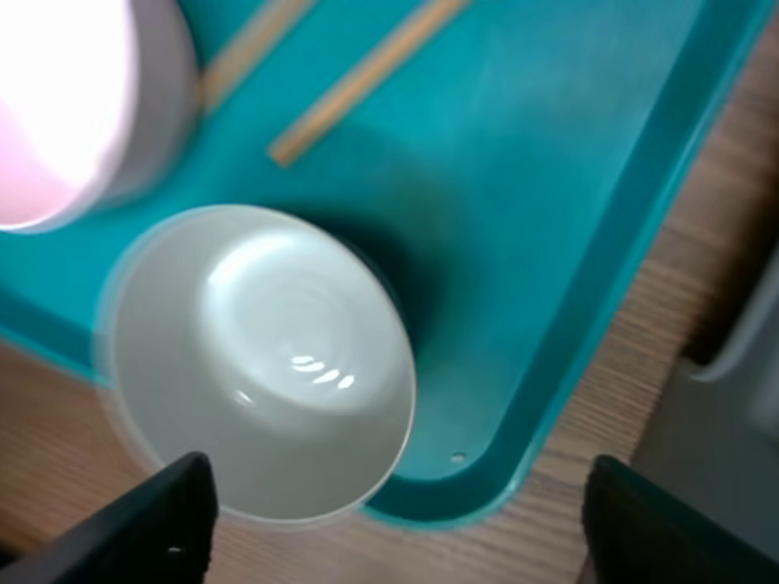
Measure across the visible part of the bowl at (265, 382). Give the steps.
Actual size ≈ 11.9 cm
Edge pixels: (120, 265), (398, 457)
Size in pixels = √((398 - 120)² + (457 - 265)²) = 338 px
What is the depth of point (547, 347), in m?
0.200
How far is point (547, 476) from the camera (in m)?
0.217
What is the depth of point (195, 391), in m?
0.209
